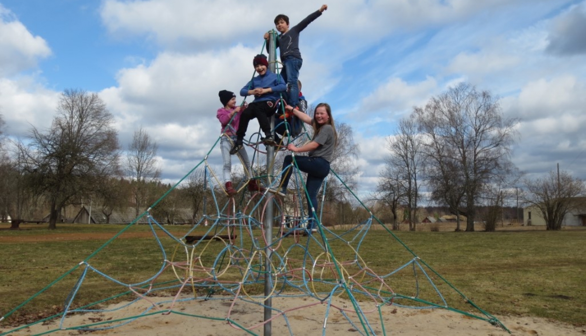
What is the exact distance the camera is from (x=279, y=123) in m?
4.38

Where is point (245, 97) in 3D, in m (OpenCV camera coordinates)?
(-0.49, -0.72, 4.44)

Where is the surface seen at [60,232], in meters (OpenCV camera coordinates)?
(-12.22, 3.37, 22.81)

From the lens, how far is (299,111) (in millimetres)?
4273

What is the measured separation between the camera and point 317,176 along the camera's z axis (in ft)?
13.7

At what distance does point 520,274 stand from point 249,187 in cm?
721

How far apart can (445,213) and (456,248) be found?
59.8 ft

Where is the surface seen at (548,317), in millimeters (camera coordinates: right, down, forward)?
(3150, 1846, 5352)

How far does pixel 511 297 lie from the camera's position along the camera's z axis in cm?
658

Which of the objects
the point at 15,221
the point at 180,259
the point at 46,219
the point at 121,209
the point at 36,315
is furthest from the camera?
the point at 46,219

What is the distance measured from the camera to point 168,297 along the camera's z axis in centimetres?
640

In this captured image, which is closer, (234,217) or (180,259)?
(234,217)

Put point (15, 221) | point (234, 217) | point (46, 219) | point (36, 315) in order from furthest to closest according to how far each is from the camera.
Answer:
point (46, 219) → point (15, 221) → point (36, 315) → point (234, 217)

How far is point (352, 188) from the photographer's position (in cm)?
2653

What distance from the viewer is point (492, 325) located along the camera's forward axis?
4.93 meters

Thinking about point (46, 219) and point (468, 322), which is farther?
point (46, 219)

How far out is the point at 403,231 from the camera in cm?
2706

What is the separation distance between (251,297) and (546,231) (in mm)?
29355

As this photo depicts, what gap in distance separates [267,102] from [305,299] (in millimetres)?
3186

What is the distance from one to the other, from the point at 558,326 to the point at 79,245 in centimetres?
1367

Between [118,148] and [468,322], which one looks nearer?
[468,322]

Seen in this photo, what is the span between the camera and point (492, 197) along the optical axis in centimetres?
2662

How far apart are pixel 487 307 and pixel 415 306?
0.98 m
